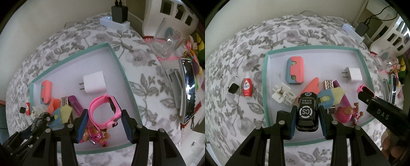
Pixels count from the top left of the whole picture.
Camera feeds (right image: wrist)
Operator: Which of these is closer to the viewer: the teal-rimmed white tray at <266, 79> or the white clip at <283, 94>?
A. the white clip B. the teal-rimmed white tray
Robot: A
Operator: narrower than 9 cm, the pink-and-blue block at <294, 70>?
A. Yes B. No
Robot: A
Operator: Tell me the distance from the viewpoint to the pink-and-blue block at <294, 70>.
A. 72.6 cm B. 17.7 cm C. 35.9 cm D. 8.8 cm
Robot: B
